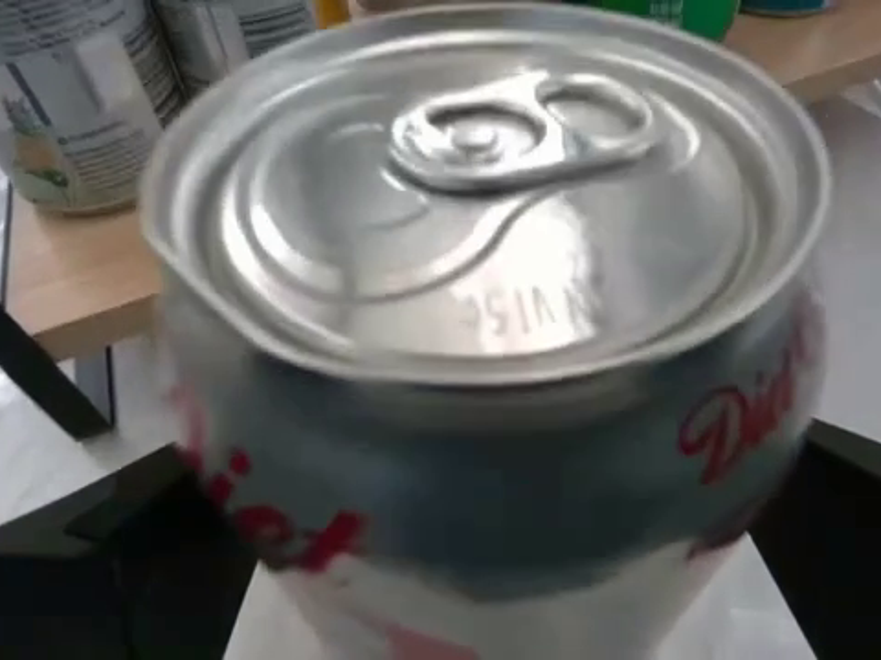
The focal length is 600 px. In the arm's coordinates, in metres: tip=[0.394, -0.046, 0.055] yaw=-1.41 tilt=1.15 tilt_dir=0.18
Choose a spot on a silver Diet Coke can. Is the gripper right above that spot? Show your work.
Silver Diet Coke can: at (487, 198)
Going straight down, the gripper lands at: (499, 430)
Error right in the picture ≈ -0.002 m
Error up in the picture ≈ 0.006 m
Picture right, in the arm's axes = (cos(yaw), sin(yaw)) = (cos(-1.41), sin(-1.41)) = (0.160, -0.987)
Picture up, in the arm's axes = (-sin(yaw), cos(yaw)) = (0.987, 0.160)
Move = error right × picture right + error up × picture up = -0.002 × (0.160, -0.987) + 0.006 × (0.987, 0.160) = (0.006, 0.003) m
Goal = tip + move = (0.394, -0.046) + (0.006, 0.003) = (0.400, -0.043) m
Distance to move = √(0.006² + 0.003²) = 0.007 m
Lined up (within 0.02 m)? 0.007 < 0.02, so yes
